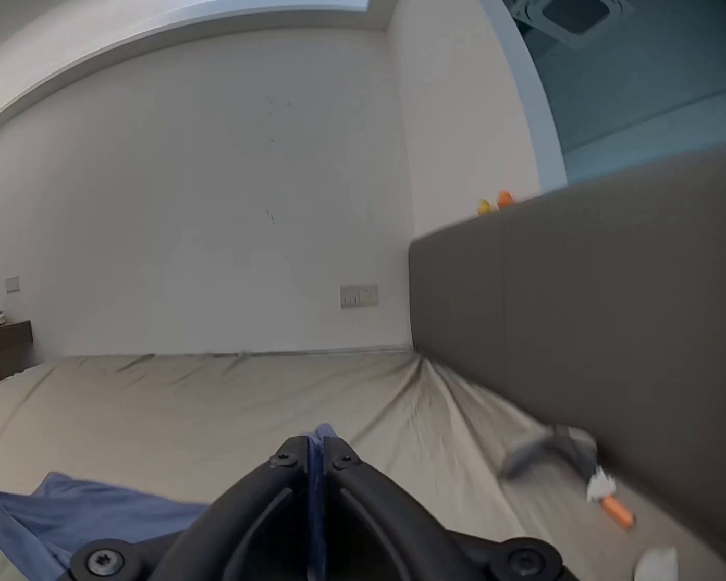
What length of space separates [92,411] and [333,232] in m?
1.191

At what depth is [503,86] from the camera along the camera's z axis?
63.7 centimetres

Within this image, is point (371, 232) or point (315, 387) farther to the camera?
point (371, 232)

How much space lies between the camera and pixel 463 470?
42.7 centimetres

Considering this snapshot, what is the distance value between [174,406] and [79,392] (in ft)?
1.429

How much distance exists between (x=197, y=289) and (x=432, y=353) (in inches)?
42.45

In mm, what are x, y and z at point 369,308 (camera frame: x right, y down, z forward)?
(30, 83, 1400)

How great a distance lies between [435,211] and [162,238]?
1.250 meters

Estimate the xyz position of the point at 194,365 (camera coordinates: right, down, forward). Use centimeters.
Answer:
(-69.9, 30.6, 106.6)

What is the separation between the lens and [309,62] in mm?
1306

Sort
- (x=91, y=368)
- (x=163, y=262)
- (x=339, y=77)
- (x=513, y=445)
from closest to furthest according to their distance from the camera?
(x=513, y=445) < (x=91, y=368) < (x=163, y=262) < (x=339, y=77)

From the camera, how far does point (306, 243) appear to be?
133.3 centimetres

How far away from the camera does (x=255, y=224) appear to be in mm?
1283

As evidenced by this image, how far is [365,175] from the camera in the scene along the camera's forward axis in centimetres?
138.0

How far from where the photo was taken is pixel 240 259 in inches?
50.14

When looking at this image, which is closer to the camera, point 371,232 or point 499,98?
point 499,98

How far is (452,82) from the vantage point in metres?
0.876

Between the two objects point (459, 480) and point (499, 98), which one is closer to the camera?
point (459, 480)

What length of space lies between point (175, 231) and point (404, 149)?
120.2cm

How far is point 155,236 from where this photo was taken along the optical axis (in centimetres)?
117.8

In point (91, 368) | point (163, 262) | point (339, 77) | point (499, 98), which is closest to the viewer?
point (499, 98)

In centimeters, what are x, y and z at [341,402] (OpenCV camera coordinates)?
(-5.2, 29.7, 74.8)

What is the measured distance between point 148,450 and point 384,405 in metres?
0.571
